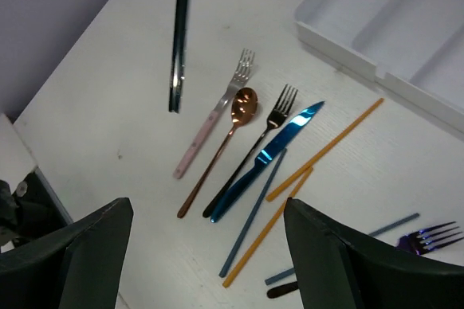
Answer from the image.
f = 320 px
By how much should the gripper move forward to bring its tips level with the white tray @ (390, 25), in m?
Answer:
0.305 m.
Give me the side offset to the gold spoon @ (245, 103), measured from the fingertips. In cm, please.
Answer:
Right 5.1 cm.
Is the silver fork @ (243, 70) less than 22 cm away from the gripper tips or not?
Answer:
No.
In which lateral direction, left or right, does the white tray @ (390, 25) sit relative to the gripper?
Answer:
Right.
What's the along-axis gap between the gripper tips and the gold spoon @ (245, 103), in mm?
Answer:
256 mm.
